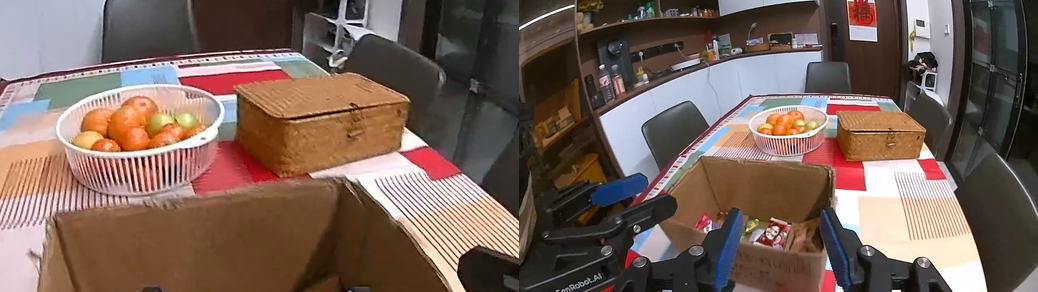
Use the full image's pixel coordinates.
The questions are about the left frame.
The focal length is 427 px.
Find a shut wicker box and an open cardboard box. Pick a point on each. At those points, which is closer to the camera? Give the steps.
Shut wicker box: pixel (320, 120), depth: about 57.5 cm
Open cardboard box: pixel (205, 245), depth: about 31.9 cm
Depths: 31.9 < 57.5
Answer: open cardboard box
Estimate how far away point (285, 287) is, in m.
0.368
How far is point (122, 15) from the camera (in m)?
1.523
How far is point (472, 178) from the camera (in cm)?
169.4
